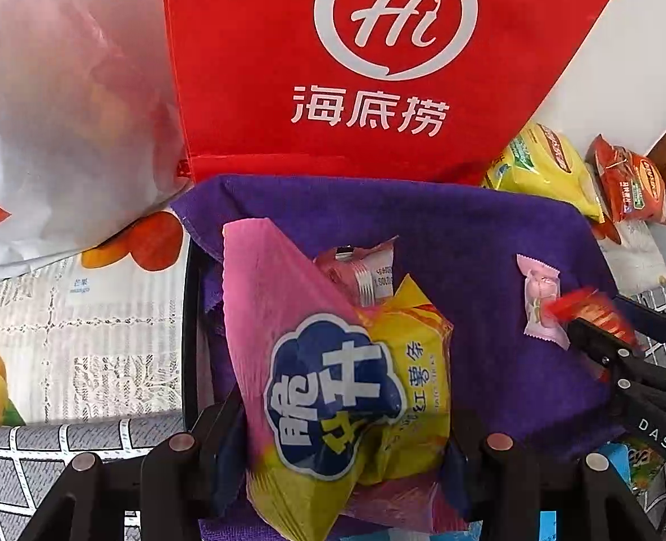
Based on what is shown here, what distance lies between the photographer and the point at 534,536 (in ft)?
0.135

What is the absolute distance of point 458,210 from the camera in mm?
254

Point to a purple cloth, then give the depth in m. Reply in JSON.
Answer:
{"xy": [429, 233], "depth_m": 0.252}

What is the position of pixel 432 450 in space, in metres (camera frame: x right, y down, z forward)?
(0.026, 0.048, 0.081)

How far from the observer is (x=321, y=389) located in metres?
0.078

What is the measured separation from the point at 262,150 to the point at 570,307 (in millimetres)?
222

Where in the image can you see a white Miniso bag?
(6, 91)

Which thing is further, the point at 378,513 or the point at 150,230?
the point at 150,230

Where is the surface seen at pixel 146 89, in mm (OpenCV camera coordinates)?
(-125, -123, 186)

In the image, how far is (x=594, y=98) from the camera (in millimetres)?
304

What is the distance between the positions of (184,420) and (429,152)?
0.218 meters

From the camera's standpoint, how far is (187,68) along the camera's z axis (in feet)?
0.478

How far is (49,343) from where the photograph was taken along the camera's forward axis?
0.171 m

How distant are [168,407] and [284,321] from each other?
0.445 ft

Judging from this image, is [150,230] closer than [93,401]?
No

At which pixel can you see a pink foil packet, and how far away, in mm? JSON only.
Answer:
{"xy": [362, 268], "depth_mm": 172}

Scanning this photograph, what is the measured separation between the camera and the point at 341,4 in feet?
0.424

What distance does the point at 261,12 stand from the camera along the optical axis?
127 millimetres

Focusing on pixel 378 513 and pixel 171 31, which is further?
pixel 171 31

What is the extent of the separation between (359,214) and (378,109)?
0.078 metres
